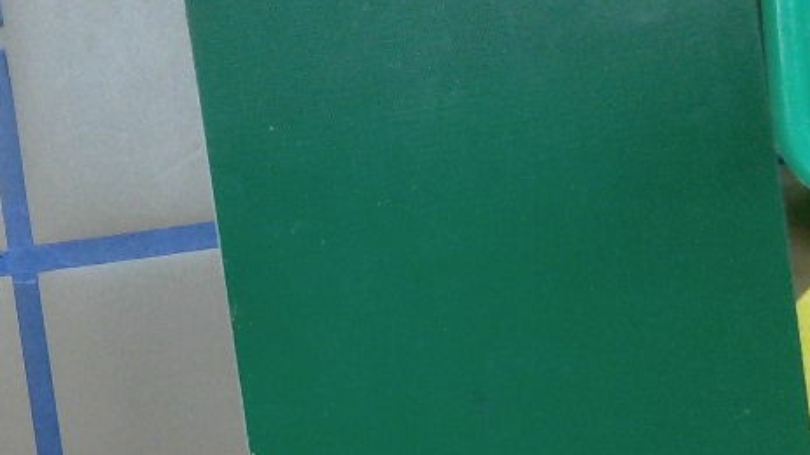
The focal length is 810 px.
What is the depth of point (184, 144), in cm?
29.8
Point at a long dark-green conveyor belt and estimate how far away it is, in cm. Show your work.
Pixel: (488, 140)
Edge pixels: (240, 367), (791, 299)
Size in the image = √((791 - 240)² + (367 - 299)²) = 555 px
True size ≈ 14.6 cm
Depth = focal length · true size / size in the image = 810 · 14.6 / 555 = 21.3 cm
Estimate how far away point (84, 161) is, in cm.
30.3
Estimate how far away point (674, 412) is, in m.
0.215
